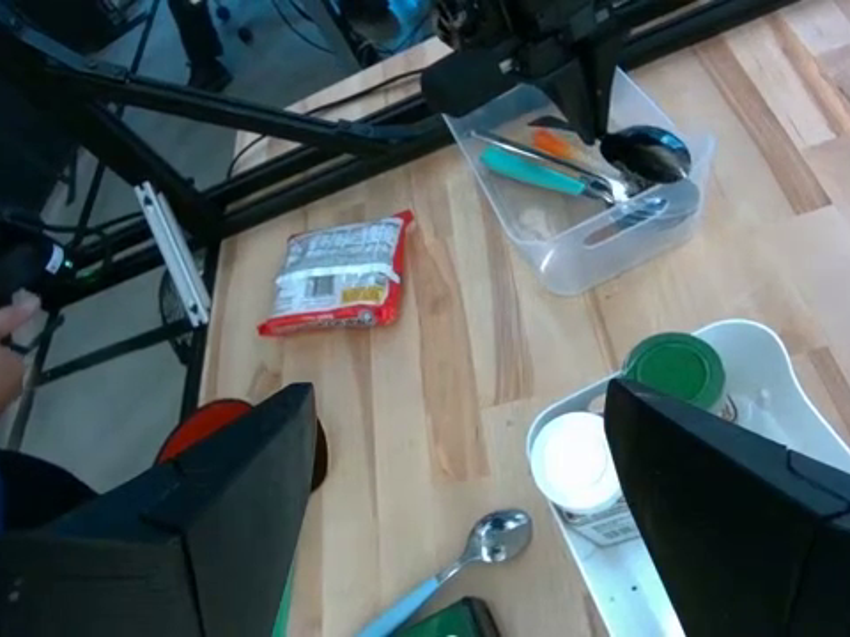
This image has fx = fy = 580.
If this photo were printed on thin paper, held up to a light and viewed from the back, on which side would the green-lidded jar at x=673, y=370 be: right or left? left
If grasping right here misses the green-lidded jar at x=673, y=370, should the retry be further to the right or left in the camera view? right
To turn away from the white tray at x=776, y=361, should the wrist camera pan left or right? left
